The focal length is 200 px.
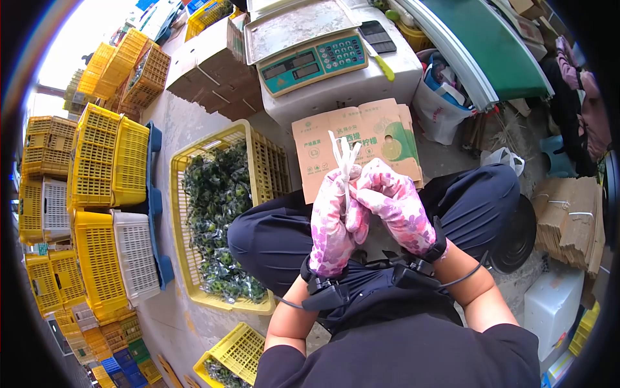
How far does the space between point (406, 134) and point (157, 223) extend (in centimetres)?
142.3

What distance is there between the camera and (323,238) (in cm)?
24.0

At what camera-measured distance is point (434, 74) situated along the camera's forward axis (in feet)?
1.720

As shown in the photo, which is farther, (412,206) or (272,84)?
(272,84)

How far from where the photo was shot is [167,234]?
3.611 feet

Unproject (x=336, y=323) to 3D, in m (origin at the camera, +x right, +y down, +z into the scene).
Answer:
(0.047, 0.270, 0.379)

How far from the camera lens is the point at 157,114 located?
1246 mm

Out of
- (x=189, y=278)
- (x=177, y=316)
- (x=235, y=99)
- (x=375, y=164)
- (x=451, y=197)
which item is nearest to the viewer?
(x=375, y=164)

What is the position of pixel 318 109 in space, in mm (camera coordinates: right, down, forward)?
(12, -298, 603)

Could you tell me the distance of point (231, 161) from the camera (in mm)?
755

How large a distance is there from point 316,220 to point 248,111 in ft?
2.721

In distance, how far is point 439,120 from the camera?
58.2 centimetres

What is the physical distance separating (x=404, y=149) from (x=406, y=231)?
287mm

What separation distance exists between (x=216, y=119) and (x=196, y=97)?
1.440 ft

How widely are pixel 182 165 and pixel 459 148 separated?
123.1cm

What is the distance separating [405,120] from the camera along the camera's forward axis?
44.0 centimetres

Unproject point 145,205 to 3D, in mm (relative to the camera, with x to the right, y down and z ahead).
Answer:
(-1154, 34, 993)

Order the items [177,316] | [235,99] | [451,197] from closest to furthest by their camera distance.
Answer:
[451,197] < [235,99] < [177,316]

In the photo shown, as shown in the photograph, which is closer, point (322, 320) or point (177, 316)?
point (322, 320)

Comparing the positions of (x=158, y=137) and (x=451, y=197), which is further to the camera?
(x=158, y=137)

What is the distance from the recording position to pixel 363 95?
0.570 meters

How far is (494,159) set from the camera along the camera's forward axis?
0.465 metres

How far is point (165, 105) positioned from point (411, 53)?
1.811 meters
